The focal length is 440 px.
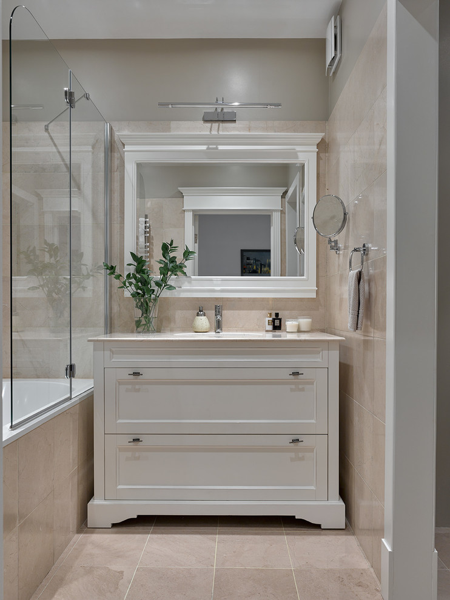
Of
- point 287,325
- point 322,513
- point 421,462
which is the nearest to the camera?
point 421,462

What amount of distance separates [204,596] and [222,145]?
2338 millimetres

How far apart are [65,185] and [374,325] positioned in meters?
1.54

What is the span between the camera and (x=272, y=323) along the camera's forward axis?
270 cm

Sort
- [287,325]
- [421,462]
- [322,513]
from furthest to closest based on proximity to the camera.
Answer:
1. [287,325]
2. [322,513]
3. [421,462]

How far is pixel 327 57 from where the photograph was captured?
260 cm

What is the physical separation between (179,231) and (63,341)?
1.02 m

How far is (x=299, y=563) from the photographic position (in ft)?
6.12

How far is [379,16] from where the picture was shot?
1.75 m

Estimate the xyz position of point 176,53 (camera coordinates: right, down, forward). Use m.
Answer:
(-0.30, -1.54, 2.76)

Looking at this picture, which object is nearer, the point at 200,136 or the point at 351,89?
the point at 351,89

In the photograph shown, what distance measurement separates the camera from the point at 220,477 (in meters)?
2.17

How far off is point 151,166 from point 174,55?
704 mm

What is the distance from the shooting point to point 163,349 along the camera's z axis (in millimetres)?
2199

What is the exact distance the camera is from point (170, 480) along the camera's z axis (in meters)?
2.17

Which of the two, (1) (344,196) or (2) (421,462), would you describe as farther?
(1) (344,196)

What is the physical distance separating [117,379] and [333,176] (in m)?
1.66

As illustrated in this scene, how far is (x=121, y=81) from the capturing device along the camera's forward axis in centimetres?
277

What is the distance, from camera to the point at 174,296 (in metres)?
2.75

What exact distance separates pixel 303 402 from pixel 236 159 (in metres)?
1.52

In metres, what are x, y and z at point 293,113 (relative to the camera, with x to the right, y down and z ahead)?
(0.43, -1.16, 2.77)

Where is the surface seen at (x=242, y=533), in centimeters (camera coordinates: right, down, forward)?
(8, 111, 212)
